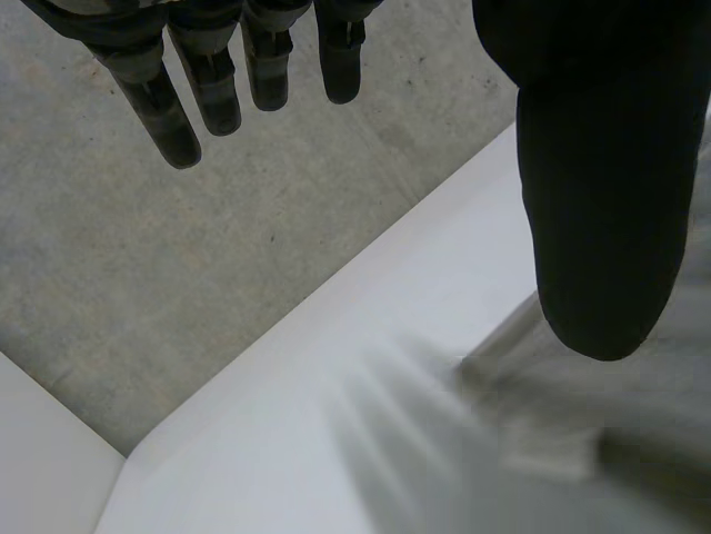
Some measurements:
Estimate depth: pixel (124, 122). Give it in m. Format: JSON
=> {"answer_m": 0.565}
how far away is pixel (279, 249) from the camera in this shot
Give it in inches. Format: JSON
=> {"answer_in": 25.2}
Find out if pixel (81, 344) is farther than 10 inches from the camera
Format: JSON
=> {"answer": true}
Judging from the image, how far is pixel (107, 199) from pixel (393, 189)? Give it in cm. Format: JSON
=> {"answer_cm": 40.1}
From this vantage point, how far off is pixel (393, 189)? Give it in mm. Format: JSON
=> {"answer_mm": 674}
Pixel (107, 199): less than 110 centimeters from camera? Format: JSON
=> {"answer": true}
